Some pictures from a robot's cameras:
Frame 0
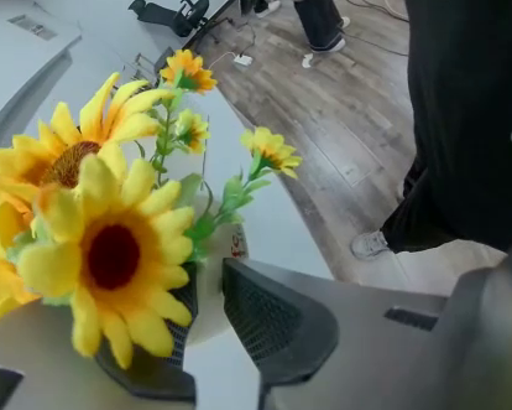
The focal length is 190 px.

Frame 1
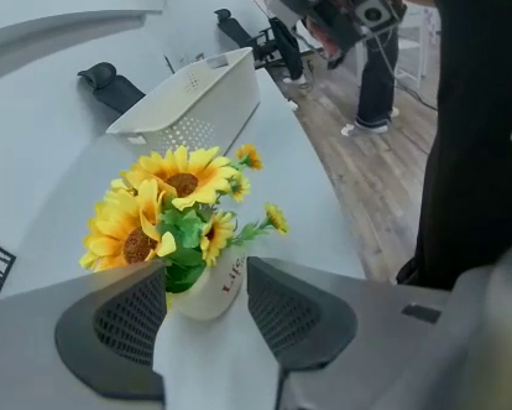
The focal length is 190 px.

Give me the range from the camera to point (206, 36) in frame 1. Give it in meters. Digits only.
1.92

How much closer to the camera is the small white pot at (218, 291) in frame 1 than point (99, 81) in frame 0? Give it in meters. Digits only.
1.04

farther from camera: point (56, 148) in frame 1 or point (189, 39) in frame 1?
point (189, 39) in frame 1

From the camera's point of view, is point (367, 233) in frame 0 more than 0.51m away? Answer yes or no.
yes

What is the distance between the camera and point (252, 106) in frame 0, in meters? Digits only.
1.32

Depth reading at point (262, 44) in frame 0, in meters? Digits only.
1.37

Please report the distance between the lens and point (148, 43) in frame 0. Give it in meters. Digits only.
1.67

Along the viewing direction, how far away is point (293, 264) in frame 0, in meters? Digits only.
0.30

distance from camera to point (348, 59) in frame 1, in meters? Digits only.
1.99

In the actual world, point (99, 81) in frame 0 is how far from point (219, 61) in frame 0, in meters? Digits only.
1.35

